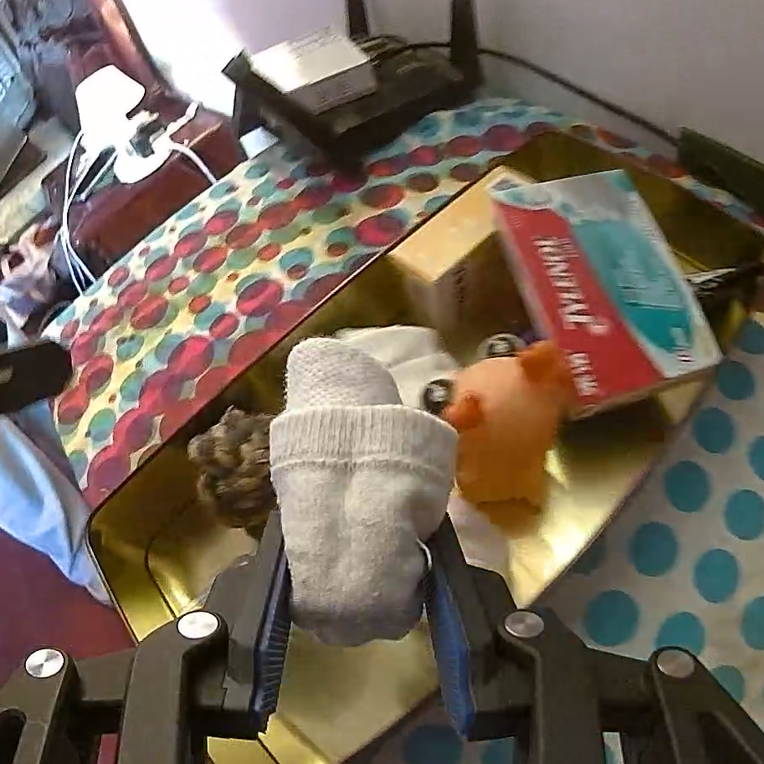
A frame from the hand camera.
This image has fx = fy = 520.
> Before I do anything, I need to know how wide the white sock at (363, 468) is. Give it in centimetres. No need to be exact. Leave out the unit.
4
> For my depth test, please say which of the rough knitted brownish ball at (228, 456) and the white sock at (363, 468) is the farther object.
rough knitted brownish ball
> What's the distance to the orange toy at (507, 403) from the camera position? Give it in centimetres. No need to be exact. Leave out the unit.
16
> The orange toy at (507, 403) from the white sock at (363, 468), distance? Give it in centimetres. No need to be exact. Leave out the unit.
8
